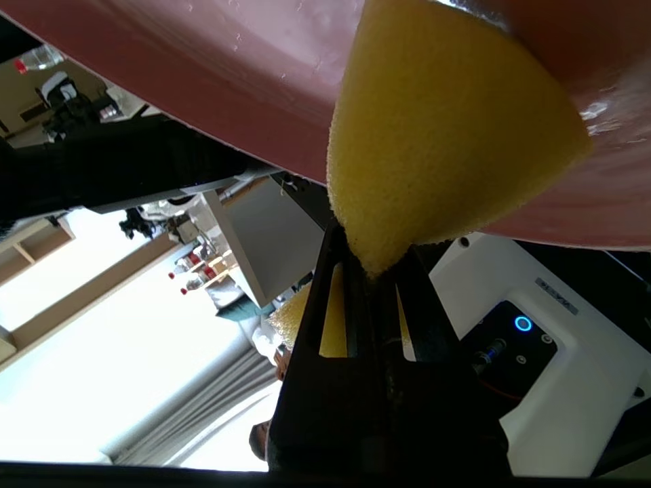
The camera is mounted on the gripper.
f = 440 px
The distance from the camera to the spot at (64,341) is 3404 millimeters.
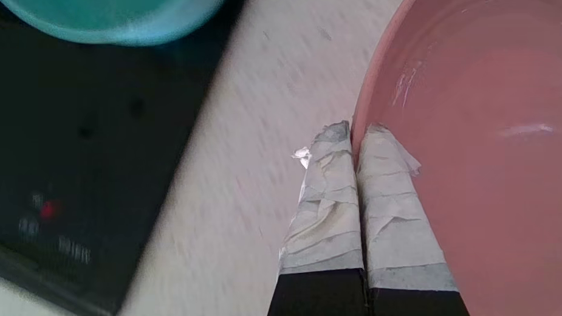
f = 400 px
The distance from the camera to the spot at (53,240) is 259 millimeters.
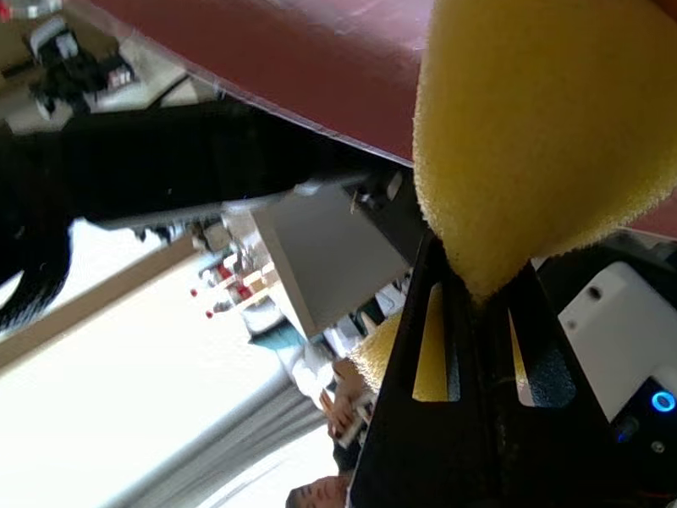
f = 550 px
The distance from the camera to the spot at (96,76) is 1789 millimeters.
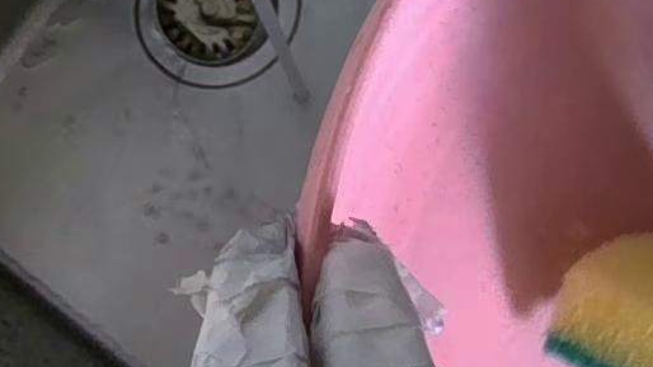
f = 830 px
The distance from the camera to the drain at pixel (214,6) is 646 millimeters.
